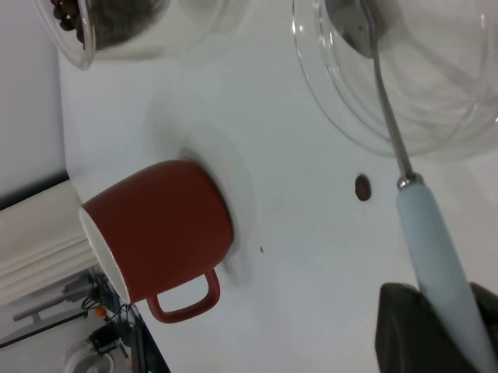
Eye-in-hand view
Question: open gripper how much for the red cup, in centimeters?
Answer: ~10.7 cm.

Question: What's the z-distance of the pale blue handle from the camera, in centimeters?
Answer: ~11.0 cm.

Question: Give me the range from the camera to the lid. (Unit: centimeters)
Answer: ~21.0 cm.

